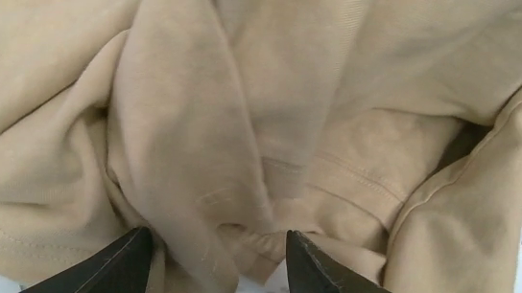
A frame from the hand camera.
[request] Which sideways direction is away from the white label at pixel column 275, row 284 for the gripper, left or right?
[reply] left
[request] Tell me if the white label at pixel column 275, row 284 is up or down from the beige cloth at pixel column 223, row 97 in this photo.
[reply] down
[request] Moving the gripper 1.4 centimeters ahead, are its fingertips left short of the beige cloth at pixel column 223, row 97?
[reply] yes
